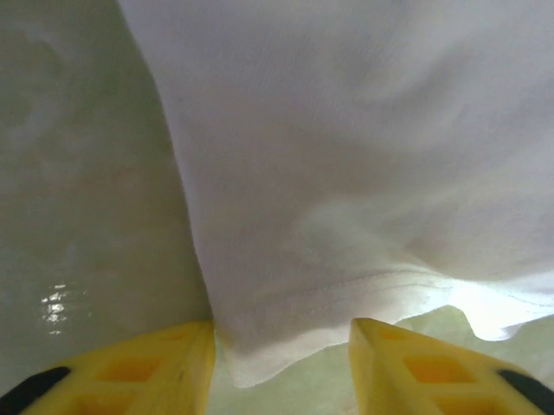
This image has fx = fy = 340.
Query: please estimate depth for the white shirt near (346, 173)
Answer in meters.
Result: approx. 0.084 m
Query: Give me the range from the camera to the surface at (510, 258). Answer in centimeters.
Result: approx. 10.6 cm
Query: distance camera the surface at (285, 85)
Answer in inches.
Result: approx. 2.9 in
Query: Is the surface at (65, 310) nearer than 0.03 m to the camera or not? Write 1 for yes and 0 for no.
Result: 0
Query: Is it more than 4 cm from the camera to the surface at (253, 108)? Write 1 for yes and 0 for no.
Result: 1
